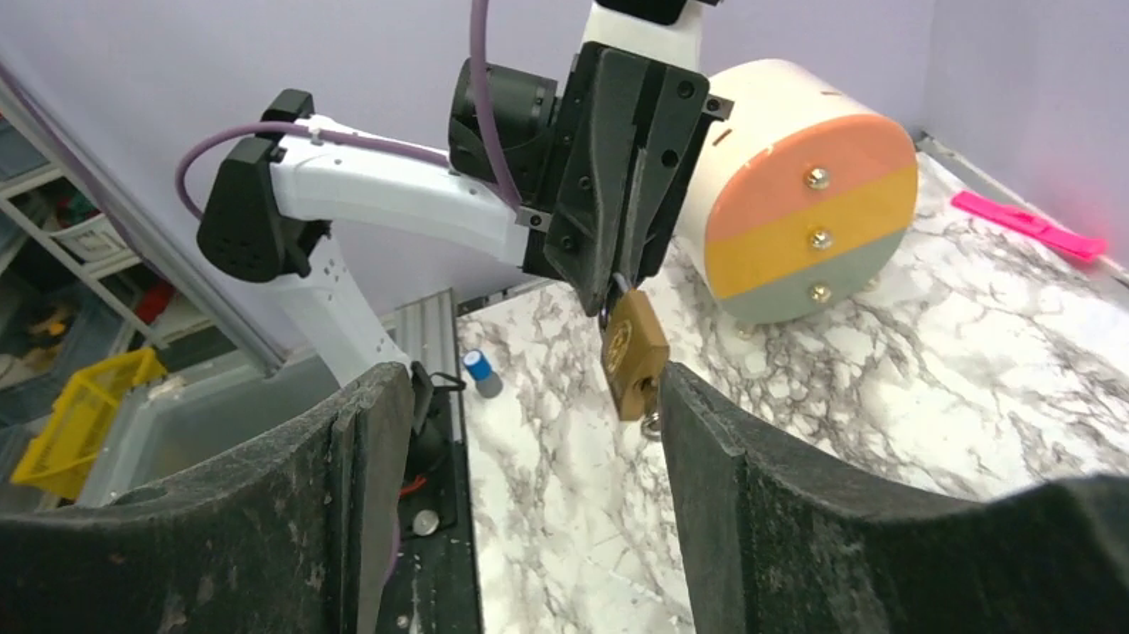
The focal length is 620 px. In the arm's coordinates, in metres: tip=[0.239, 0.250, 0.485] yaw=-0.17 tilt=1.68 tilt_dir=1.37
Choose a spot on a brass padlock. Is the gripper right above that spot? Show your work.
Brass padlock: pixel (633, 336)
Going straight down, the gripper lands: below the picture
Error right in the picture: about 0.020 m
Error up in the picture: about 0.049 m
Picture right, in the arm's axes = (cos(yaw), sin(yaw)) = (cos(-0.17), sin(-0.17)) = (0.986, -0.169)
Picture up, in the arm's axes = (-sin(yaw), cos(yaw)) = (0.169, 0.986)
Move = error right * picture right + error up * picture up = 0.020 * (0.986, -0.169) + 0.049 * (0.169, 0.986) = (0.028, 0.045) m
New position = tip + move = (0.239, 0.250) + (0.028, 0.045) = (0.267, 0.295) m
Distance to move = sqrt(0.028^2 + 0.045^2) = 0.053 m
Lined up (within 0.02 m)? 0.053 >= 0.02, so no
